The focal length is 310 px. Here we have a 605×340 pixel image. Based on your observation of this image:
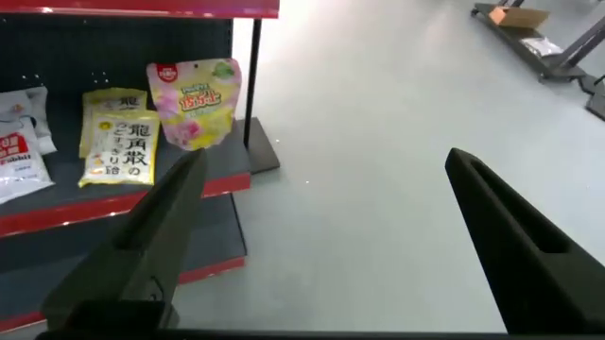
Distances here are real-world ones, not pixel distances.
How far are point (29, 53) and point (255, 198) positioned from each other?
0.797 metres

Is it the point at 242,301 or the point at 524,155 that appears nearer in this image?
the point at 242,301

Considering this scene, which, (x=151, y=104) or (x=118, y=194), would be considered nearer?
(x=118, y=194)

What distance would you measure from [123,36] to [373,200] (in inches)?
43.68

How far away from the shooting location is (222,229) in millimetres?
1055

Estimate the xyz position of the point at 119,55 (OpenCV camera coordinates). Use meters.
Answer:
(-0.410, -0.260, 0.683)

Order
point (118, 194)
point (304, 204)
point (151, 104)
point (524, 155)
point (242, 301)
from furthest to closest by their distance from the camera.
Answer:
point (524, 155)
point (304, 204)
point (242, 301)
point (151, 104)
point (118, 194)

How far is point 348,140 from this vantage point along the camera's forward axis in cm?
158.3

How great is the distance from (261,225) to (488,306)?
0.979 metres

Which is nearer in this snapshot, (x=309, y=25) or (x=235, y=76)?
(x=235, y=76)

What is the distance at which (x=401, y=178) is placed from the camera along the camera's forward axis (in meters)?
1.530

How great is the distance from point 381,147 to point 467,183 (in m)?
1.552

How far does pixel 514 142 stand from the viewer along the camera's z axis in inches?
76.31

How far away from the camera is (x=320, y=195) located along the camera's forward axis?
1.344 meters

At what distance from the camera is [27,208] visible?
55.5 cm

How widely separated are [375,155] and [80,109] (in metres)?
1.240

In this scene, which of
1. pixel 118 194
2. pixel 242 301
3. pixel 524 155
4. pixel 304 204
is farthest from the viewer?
pixel 524 155

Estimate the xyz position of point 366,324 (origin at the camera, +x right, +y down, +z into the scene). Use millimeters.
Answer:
(221, 540, 1100)

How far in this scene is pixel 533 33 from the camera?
2.743 metres

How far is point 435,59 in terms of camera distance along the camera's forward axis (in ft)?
7.293

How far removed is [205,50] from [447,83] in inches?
72.48

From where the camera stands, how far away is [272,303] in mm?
1056

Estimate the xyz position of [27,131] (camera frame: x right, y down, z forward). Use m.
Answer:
(-0.525, -0.078, 0.585)
